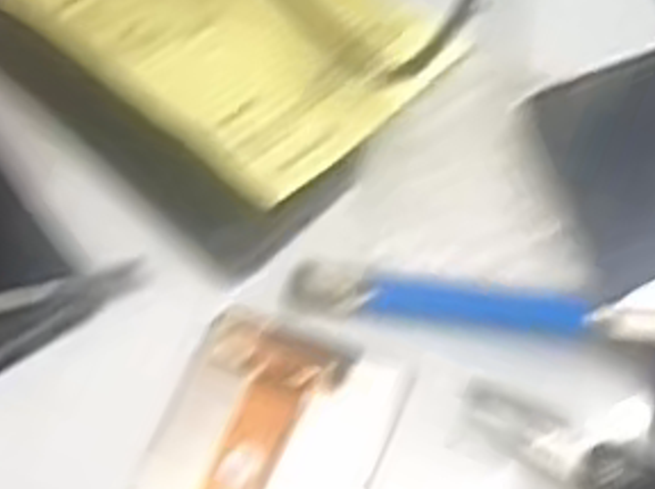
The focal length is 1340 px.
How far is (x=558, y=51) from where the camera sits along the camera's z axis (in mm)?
503

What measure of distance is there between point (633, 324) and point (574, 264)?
3.9cm

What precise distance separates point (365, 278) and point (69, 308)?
0.338 ft

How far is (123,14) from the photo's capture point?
0.523 metres

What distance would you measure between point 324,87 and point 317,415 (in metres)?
0.128

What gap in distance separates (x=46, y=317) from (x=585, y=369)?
0.185m

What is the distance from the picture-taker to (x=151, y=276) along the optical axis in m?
0.472

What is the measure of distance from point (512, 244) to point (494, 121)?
4.7 centimetres

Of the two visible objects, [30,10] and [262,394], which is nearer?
[262,394]

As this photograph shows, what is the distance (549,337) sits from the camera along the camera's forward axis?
0.444m

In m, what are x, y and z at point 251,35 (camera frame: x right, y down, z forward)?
(-0.029, -0.079, 0.520)

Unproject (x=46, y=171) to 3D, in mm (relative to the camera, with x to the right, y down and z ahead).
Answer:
(-101, -26, 493)

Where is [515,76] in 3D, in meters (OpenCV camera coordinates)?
(0.069, -0.062, 0.497)

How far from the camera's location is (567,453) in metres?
0.419

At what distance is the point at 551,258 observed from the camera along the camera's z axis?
469 millimetres

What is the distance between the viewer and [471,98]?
49.2 centimetres

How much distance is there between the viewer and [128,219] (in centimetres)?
48.1

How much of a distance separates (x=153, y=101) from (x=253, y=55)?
0.043m

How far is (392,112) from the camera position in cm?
49.4
